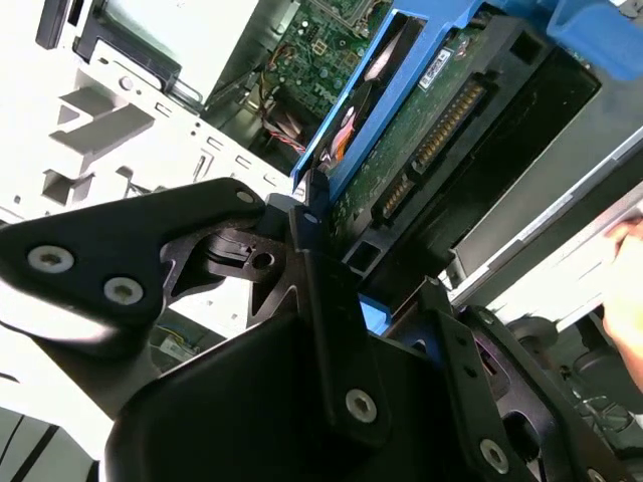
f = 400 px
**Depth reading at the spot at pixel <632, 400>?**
75.6 cm.

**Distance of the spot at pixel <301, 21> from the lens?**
35.7 cm.

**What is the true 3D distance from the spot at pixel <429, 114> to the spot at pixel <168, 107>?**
19.7 cm.

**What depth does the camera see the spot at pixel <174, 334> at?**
175.6 cm.

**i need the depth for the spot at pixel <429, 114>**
11.2 cm.

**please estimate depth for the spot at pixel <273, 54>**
37.2 cm.

